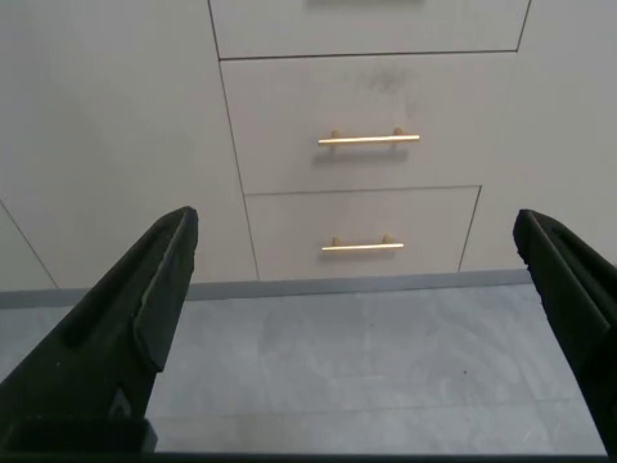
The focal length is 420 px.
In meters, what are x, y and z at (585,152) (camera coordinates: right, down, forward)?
(0.479, -0.137, 0.699)

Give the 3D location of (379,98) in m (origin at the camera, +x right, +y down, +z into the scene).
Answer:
(0.106, -0.199, 0.621)

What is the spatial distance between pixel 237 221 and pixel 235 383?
298mm

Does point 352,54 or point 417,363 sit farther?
point 417,363

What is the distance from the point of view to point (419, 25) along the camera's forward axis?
1.798ft

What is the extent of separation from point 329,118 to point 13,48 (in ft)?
1.40

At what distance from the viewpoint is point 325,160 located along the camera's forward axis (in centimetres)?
69.4

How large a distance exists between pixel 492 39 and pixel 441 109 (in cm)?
11.7

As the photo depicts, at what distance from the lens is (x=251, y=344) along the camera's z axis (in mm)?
836

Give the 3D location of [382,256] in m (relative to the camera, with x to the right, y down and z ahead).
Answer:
(0.154, 0.052, 0.871)

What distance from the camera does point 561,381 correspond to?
2.527 feet

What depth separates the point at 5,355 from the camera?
2.804 feet

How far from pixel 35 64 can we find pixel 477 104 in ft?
2.06

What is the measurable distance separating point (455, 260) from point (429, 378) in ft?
0.84

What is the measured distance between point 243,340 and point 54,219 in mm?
409

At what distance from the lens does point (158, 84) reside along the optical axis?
596 millimetres

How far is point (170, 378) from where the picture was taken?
0.80 metres

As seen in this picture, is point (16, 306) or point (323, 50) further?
point (16, 306)

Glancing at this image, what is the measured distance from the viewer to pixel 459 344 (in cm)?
82.0

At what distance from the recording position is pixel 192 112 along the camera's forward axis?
0.63 meters
